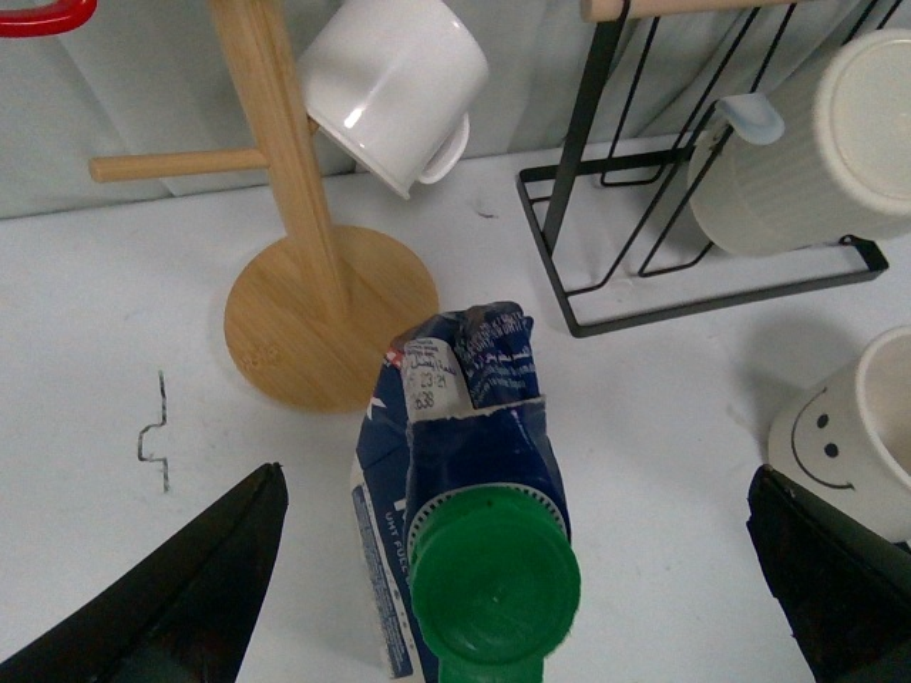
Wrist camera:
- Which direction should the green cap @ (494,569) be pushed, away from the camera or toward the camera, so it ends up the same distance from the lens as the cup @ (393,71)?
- away from the camera
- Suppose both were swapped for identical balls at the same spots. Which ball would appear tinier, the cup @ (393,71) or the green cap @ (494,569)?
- the cup
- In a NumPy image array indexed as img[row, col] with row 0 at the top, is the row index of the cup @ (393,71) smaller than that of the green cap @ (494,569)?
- yes
